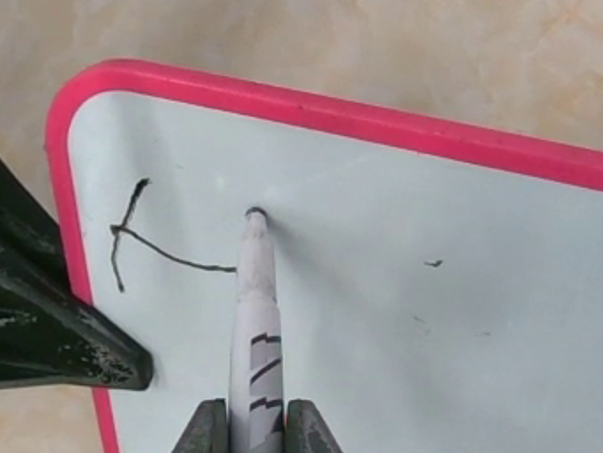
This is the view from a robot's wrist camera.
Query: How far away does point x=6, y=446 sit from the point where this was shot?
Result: 38.9 cm from the camera.
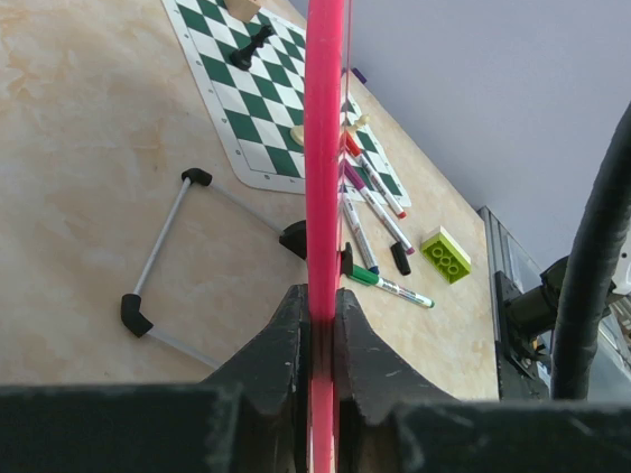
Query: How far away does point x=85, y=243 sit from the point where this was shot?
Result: 28.4 cm from the camera.
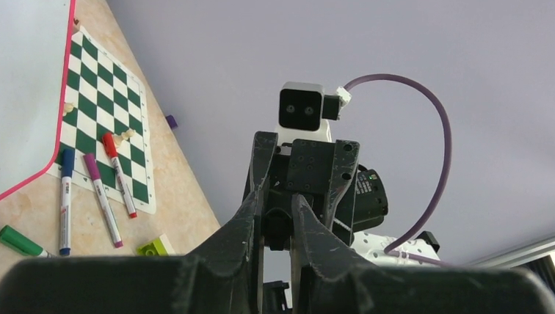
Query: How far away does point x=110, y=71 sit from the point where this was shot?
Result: 61.0 cm from the camera.
